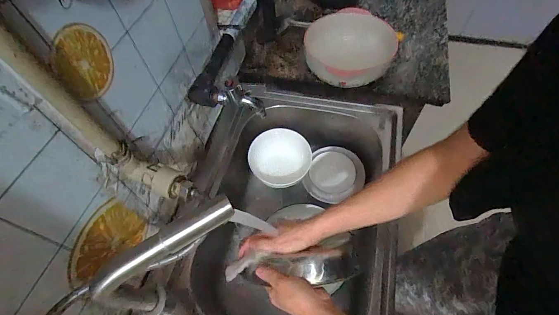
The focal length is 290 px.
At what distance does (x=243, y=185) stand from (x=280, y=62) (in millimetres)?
322

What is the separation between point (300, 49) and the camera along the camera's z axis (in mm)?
737

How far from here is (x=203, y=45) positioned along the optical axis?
1.703 feet

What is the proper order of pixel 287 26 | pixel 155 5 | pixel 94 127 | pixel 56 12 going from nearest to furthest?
pixel 56 12 < pixel 94 127 < pixel 155 5 < pixel 287 26

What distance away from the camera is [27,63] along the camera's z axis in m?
0.23

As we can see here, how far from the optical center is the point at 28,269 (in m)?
0.29

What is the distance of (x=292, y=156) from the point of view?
65.3 cm

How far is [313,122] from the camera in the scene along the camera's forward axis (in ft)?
2.47

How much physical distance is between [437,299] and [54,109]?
0.67m

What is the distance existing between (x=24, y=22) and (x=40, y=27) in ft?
0.04

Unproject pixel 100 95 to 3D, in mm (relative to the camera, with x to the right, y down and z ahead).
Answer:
(-204, -71, 328)

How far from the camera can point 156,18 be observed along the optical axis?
0.39 m

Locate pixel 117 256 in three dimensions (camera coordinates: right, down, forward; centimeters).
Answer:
(-22.3, 13.6, 39.4)

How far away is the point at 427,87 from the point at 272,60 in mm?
370

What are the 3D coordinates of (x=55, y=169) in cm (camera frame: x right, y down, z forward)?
(-22.7, 1.2, 29.1)

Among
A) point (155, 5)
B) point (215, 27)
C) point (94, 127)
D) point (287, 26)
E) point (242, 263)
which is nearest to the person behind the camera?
point (94, 127)

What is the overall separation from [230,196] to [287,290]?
372 mm

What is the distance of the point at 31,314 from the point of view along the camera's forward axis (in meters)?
0.29

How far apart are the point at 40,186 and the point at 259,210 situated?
473mm

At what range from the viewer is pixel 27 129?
0.26 meters

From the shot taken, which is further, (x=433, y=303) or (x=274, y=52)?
(x=274, y=52)

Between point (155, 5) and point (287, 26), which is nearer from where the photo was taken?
point (155, 5)

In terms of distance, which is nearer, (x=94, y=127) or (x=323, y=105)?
(x=94, y=127)
